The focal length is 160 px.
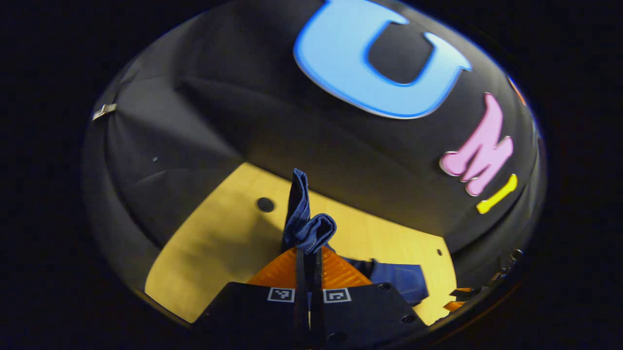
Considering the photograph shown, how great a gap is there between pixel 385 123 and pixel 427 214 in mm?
431

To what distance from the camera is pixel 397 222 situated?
0.526 m

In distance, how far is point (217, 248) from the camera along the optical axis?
261mm

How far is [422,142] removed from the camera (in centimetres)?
29.1

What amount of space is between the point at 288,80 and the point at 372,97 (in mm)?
176

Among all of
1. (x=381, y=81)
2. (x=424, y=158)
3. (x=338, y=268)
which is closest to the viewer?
(x=338, y=268)

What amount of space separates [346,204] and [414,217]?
0.933 feet

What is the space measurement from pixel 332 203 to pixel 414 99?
41.9cm

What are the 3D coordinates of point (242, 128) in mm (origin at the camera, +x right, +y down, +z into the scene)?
(-184, -152, 369)

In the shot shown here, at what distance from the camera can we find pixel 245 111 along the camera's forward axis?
327 mm

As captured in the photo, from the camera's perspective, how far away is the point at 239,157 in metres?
0.466

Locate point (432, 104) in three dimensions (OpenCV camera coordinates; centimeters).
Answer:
(26.3, -18.1, 22.4)

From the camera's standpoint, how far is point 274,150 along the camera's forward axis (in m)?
0.412

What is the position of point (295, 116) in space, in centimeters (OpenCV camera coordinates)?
(-3.6, -15.6, 32.1)

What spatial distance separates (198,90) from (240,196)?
0.375 meters

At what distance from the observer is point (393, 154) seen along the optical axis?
13.08 inches

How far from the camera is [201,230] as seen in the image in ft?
0.904

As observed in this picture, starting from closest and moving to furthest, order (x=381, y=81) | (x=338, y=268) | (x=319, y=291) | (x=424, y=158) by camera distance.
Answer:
(x=319, y=291)
(x=338, y=268)
(x=381, y=81)
(x=424, y=158)

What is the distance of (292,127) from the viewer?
1.129 ft

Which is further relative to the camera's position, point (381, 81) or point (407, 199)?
point (407, 199)

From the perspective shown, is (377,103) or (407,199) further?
(407,199)

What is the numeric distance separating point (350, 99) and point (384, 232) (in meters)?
0.492

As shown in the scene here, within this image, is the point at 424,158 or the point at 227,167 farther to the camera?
the point at 227,167
